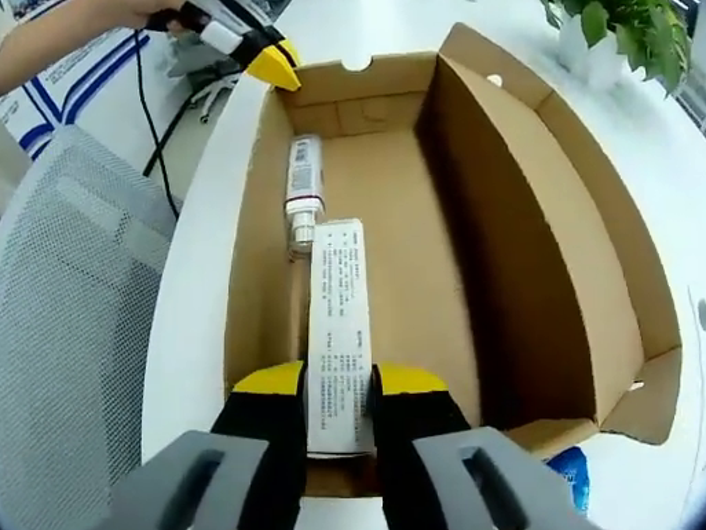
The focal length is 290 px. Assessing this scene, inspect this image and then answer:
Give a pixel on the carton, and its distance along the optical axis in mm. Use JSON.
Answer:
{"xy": [339, 311], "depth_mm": 128}

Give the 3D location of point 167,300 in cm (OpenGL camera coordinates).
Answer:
(-16.6, -3.6, -22.2)

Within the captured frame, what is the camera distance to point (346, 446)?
0.321 ft

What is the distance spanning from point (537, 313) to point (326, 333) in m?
0.110

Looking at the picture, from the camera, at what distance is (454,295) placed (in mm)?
197

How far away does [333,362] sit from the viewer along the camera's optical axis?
115 millimetres

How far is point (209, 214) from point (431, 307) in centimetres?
22.1

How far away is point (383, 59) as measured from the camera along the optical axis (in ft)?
0.674

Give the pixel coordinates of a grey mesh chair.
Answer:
[63,325]

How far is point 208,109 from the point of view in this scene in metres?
1.652

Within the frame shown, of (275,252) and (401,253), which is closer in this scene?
(275,252)

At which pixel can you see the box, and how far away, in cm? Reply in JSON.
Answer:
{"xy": [256, 256], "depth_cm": 15.6}

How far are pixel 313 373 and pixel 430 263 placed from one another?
0.427 ft

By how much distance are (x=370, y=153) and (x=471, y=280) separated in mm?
154

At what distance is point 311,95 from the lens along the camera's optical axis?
23.4 centimetres

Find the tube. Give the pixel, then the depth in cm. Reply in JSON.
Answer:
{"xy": [302, 194], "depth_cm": 21.6}

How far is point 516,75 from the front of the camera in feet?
0.711

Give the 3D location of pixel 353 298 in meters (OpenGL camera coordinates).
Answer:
(0.000, -0.015, -0.131)

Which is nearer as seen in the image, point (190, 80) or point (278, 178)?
point (278, 178)

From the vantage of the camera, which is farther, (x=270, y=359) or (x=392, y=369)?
(x=270, y=359)

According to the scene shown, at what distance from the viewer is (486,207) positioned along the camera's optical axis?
182 millimetres
